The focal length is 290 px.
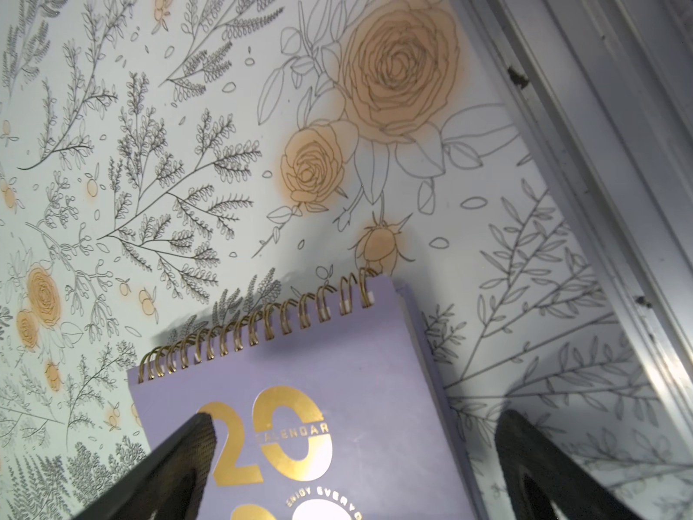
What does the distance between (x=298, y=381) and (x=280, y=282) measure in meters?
0.038

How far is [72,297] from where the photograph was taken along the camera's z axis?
18.9 centimetres

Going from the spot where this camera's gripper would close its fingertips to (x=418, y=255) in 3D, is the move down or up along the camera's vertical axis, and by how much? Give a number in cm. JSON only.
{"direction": "up", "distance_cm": 5.3}

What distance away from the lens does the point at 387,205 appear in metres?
0.102

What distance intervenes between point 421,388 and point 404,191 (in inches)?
2.36

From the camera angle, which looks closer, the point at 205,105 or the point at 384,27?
the point at 384,27

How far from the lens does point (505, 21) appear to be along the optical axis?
0.274 feet

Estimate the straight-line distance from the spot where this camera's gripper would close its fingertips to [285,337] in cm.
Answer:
3.8

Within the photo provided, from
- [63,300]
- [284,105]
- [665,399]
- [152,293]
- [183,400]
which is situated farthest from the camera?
[63,300]

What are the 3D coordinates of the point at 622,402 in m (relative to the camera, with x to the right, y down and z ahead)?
(0.080, 0.038, 0.082)

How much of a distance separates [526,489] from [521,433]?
15 millimetres

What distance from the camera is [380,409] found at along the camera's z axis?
3.81 inches

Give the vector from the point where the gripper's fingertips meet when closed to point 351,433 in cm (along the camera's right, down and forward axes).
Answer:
(-0.1, 0.6, 0.8)

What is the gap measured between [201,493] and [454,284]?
0.102 m

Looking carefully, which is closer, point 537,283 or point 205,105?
point 537,283

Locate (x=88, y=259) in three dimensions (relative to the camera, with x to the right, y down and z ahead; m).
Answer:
(-0.155, 0.000, 0.177)

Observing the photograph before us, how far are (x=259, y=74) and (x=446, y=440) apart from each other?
139 mm

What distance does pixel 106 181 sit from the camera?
161mm

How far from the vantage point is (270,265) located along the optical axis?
12.5 cm

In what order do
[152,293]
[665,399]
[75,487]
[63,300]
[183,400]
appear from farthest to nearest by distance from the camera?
[75,487] → [63,300] → [152,293] → [183,400] → [665,399]

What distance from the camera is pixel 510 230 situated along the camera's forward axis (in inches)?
3.47

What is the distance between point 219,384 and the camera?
12.5cm

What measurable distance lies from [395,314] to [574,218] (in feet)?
0.188

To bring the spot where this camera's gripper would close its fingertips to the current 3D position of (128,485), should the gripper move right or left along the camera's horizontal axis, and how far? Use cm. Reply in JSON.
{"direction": "left", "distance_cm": 5.4}

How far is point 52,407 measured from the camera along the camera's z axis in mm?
220

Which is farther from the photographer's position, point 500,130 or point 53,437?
point 53,437

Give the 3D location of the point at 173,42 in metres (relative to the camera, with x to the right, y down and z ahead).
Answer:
(-0.076, -0.090, 0.130)
